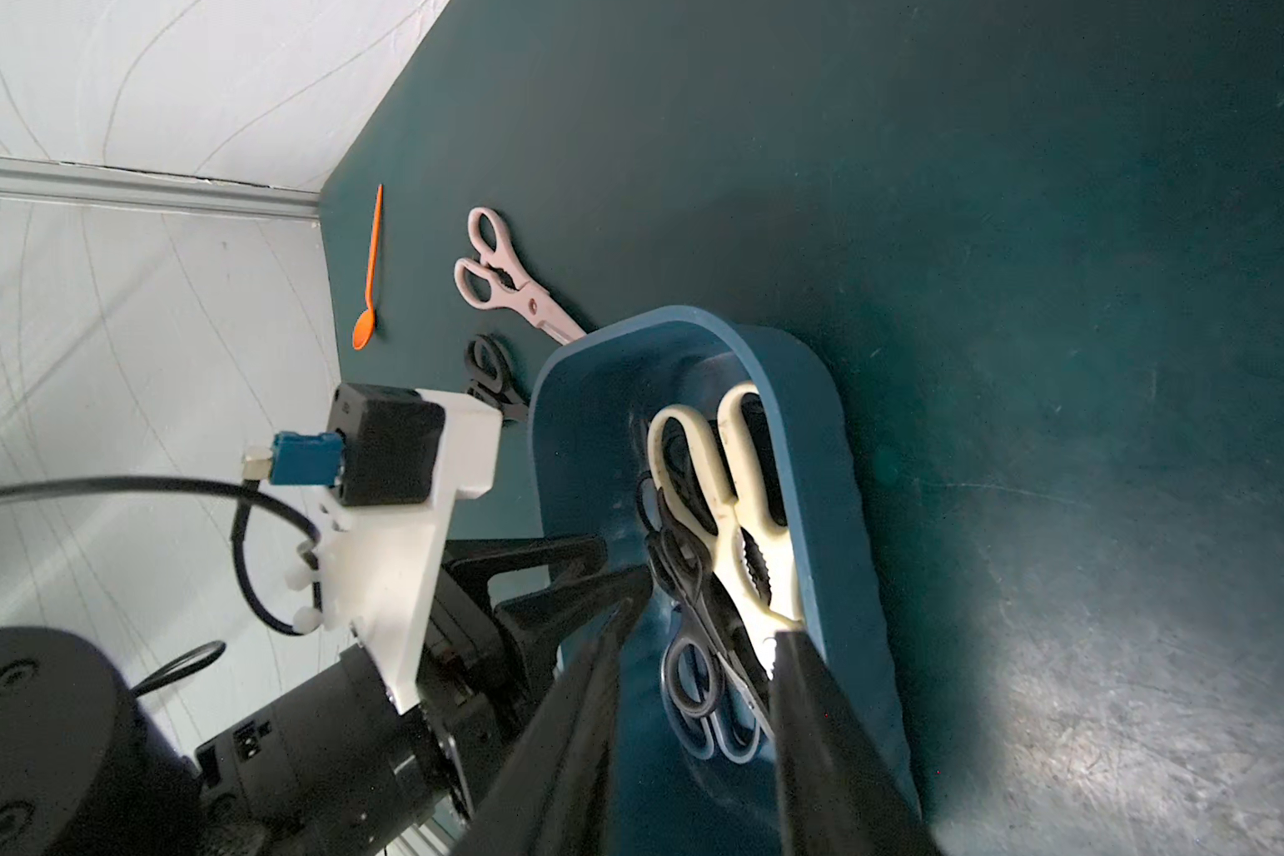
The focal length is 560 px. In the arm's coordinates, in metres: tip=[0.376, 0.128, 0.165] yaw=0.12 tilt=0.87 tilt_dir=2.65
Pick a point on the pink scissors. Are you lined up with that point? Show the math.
Pink scissors: pixel (520, 294)
Spot straight below the gripper: (672, 676)
Offset right in the picture ~ -0.287 m
Offset up in the picture ~ 0.091 m
Picture right, in the arm's axes = (cos(yaw), sin(yaw)) = (cos(0.12), sin(0.12)) = (0.993, 0.120)
Picture up, in the arm's axes = (-sin(yaw), cos(yaw)) = (-0.120, 0.993)
Move = offset right * picture right + offset up * picture up = -0.287 * (0.993, 0.120) + 0.091 * (-0.120, 0.993) = (-0.296, 0.056) m
New position = tip + move = (0.376, 0.128) + (-0.296, 0.056) = (0.080, 0.184) m
Distance to move = sqrt((-0.296)**2 + 0.056**2) = 0.301 m
Lined up (within 0.02 m)? 0.301 >= 0.02, so no
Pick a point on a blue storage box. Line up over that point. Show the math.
Blue storage box: pixel (691, 811)
Spot straight below the gripper: (672, 676)
Offset right in the picture ~ -0.125 m, after correcting for the viewing angle (in raw pixels, the point is right of the landing spot)
Offset up in the picture ~ -0.166 m
Picture right, in the arm's axes = (cos(yaw), sin(yaw)) = (cos(0.12), sin(0.12)) = (0.993, 0.120)
Picture up, in the arm's axes = (-sin(yaw), cos(yaw)) = (-0.120, 0.993)
Move = offset right * picture right + offset up * picture up = -0.125 * (0.993, 0.120) + (-0.166) * (-0.120, 0.993) = (-0.104, -0.180) m
New position = tip + move = (0.376, 0.128) + (-0.104, -0.180) = (0.272, -0.052) m
Distance to move = sqrt((-0.104)**2 + (-0.180)**2) = 0.208 m
Lined up before the move (within 0.02 m)? 0.208 >= 0.02, so no
